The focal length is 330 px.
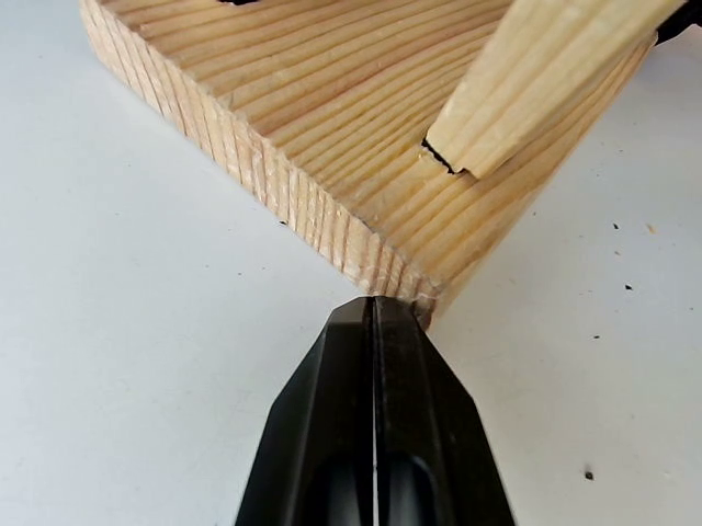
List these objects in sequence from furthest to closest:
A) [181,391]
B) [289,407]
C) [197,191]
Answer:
[197,191], [181,391], [289,407]

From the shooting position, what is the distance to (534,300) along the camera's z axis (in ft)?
0.36

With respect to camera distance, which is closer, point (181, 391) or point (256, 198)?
point (181, 391)

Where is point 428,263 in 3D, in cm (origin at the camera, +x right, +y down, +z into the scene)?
(1.7, -0.5, 8.6)

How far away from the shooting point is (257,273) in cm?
10.0

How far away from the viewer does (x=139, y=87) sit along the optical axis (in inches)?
4.53

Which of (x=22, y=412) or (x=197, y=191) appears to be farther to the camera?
(x=197, y=191)

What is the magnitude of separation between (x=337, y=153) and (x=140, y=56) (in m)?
0.07

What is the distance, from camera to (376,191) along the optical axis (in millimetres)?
93

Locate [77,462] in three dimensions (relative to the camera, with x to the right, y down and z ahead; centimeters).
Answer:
(-6.5, 4.0, 7.5)

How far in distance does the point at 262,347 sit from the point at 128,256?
0.157 feet

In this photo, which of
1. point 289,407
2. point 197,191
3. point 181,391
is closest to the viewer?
point 289,407

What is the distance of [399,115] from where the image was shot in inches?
4.18

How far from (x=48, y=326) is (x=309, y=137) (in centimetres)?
8.6

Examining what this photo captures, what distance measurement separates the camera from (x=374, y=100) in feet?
0.35

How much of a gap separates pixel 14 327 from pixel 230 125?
0.08 metres

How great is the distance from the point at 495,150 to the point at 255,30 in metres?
0.09

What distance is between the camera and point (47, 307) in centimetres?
8.8

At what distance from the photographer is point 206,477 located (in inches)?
3.06

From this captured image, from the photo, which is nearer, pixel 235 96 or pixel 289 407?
pixel 289 407

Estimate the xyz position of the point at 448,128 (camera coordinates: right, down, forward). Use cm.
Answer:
(2.4, -4.4, 9.3)

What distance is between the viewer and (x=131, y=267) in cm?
9.6
